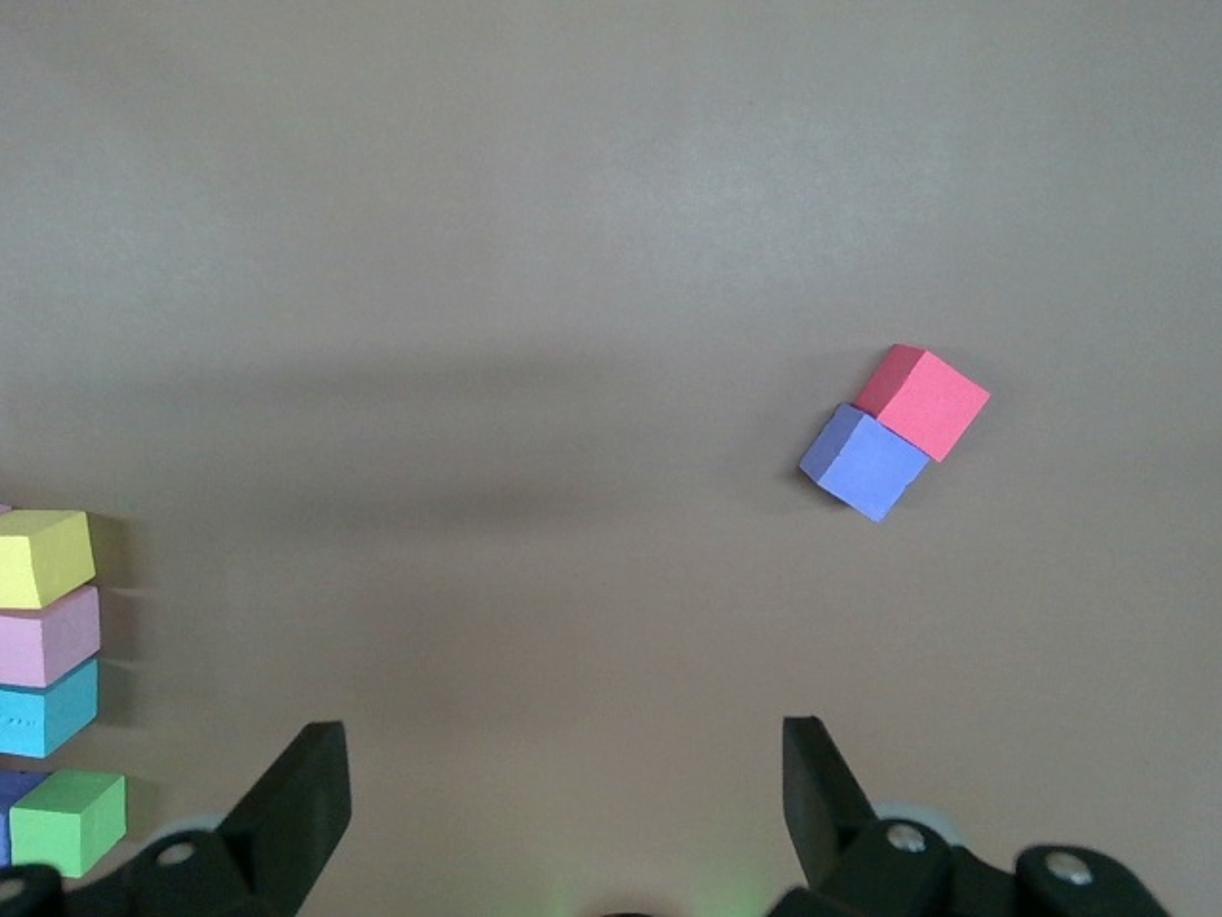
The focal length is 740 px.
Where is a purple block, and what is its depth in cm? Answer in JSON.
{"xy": [860, 459], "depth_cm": 53.3}
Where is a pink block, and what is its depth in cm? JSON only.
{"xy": [919, 396], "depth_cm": 52.5}
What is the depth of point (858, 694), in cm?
64.4
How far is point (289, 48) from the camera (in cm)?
53.1
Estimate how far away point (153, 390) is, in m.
0.594
